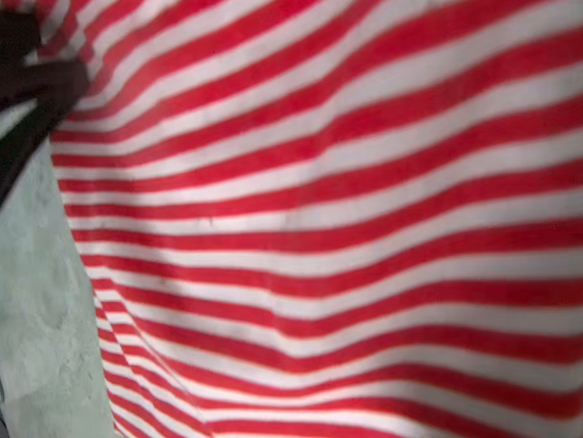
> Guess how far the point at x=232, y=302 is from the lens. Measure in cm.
I'd say 13.6 centimeters.
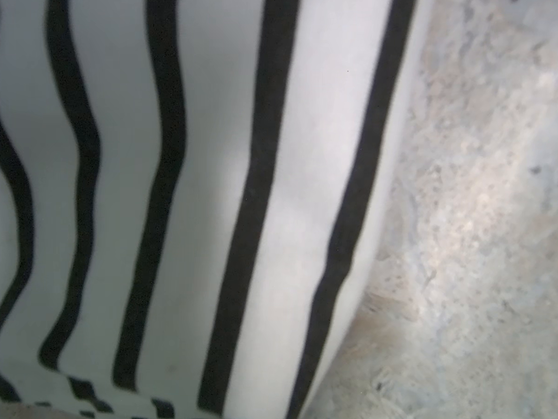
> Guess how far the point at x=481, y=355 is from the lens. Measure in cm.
I'd say 8.2 centimeters.
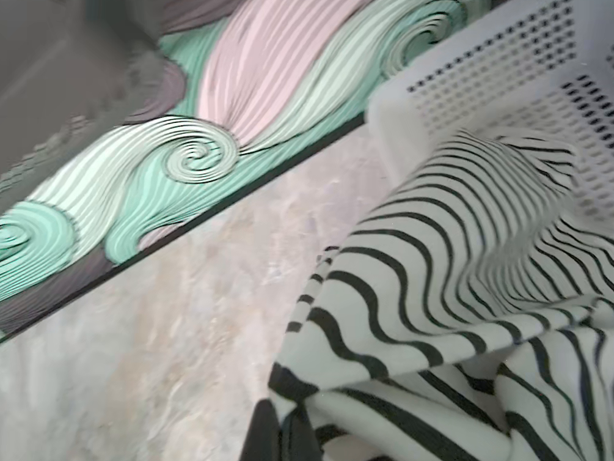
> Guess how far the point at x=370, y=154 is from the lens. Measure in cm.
I'd say 54.4 centimeters.
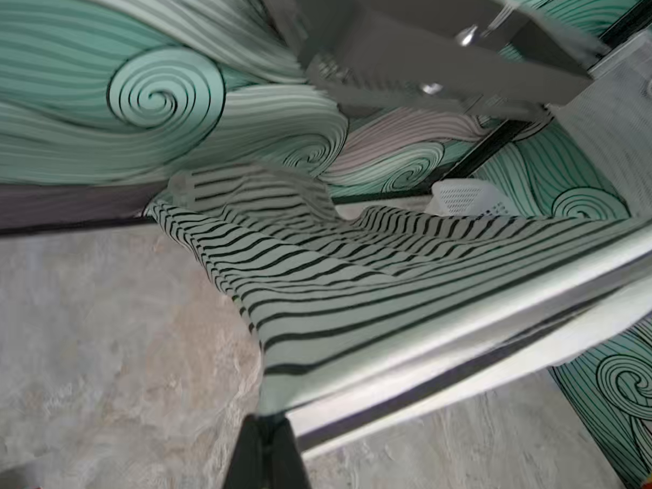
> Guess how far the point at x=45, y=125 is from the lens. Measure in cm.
I'd say 32.7 centimeters.
